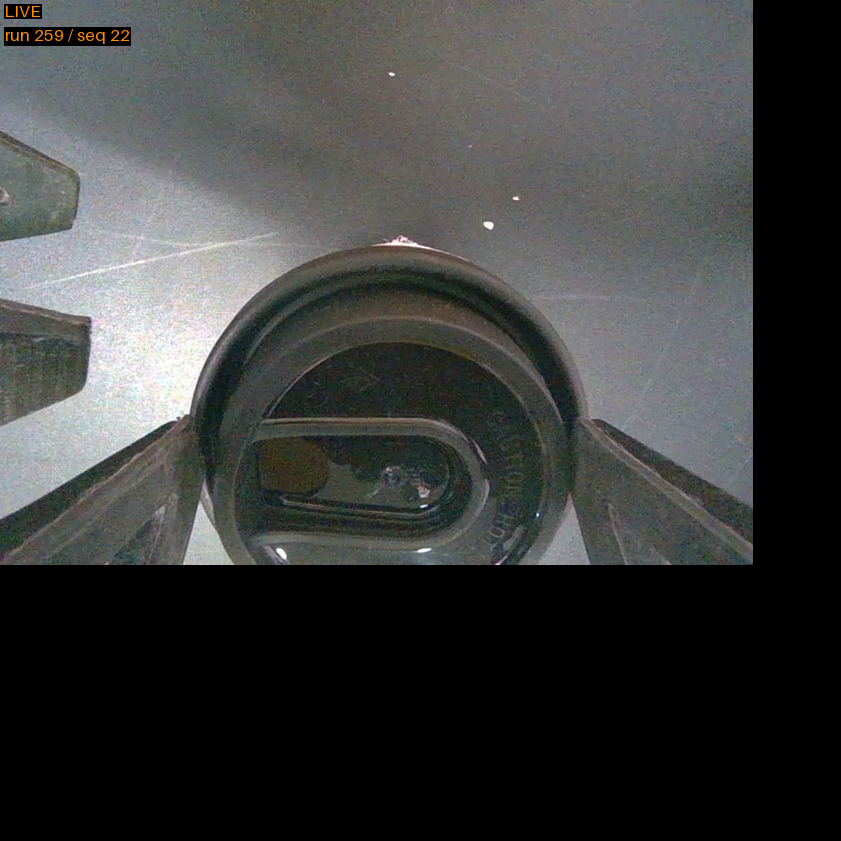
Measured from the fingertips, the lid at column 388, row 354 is 2 centimetres away.
